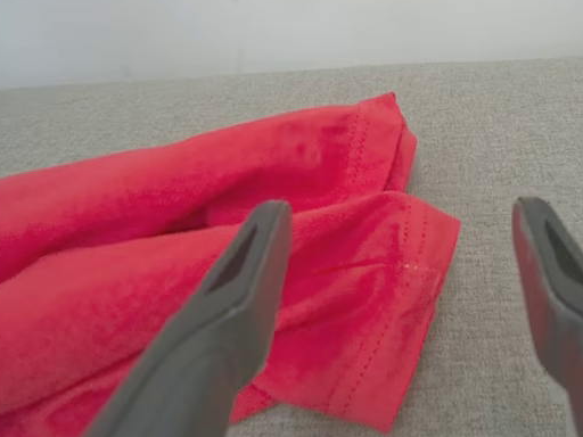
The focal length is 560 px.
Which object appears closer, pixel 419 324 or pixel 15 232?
pixel 419 324

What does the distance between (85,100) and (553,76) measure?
27.4 cm

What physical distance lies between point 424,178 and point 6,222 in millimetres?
148

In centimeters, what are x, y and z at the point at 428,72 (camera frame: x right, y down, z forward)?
(7.8, -8.5, 31.0)

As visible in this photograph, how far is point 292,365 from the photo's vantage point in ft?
0.536

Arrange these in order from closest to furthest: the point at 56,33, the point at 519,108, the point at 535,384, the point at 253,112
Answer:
the point at 535,384 < the point at 519,108 < the point at 253,112 < the point at 56,33

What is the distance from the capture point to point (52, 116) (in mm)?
353

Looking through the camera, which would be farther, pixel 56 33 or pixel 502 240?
pixel 56 33

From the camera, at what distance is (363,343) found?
0.156 metres

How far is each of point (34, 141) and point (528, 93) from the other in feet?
0.860

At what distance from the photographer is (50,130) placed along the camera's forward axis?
1.105ft

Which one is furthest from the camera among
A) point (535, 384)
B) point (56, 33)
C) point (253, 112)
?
point (56, 33)

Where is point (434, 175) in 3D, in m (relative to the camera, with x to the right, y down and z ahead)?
(0.060, -0.018, 0.231)

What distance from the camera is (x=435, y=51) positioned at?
1.495 ft

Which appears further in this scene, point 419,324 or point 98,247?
point 98,247

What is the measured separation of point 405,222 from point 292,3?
0.349m

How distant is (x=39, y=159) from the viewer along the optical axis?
309 mm

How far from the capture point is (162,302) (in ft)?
0.539

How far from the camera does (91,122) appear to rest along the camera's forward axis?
0.335m

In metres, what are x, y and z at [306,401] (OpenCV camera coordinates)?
(0.005, 0.050, 0.158)

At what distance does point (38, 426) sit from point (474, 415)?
11.9cm

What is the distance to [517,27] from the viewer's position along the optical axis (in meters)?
0.427

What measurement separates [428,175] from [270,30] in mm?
293
